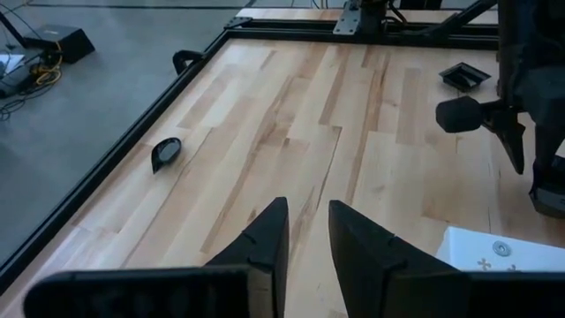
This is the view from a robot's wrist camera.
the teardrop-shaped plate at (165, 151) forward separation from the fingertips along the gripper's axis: 0.368 meters
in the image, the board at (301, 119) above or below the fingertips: above
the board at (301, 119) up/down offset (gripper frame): down 0.049 meters
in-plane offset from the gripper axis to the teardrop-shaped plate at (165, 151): left 0.216 meters / down 0.095 meters
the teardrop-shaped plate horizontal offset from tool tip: left 0.216 meters
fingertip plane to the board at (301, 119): 0.410 meters
